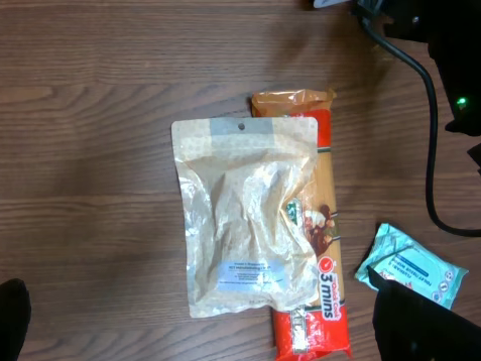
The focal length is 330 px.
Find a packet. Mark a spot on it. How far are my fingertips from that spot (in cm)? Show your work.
Where the fingertips would meet: pixel (194, 298), depth ≈ 9.5 cm
Packet: pixel (400, 260), depth ≈ 39.7 cm
Forward = object depth − fingertip depth = 39.7 − 9.5 = 30.2 cm
Right of the fingertips ≈ 24.9 cm
Down from the fingertips ≈ 6.1 cm
Straight-line distance = √(forward² + right² + down²) = √(30.2² + 24.9² + 6.1²) = 39.6 cm
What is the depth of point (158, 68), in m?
0.375
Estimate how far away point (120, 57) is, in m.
0.370
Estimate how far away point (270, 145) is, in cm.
34.0
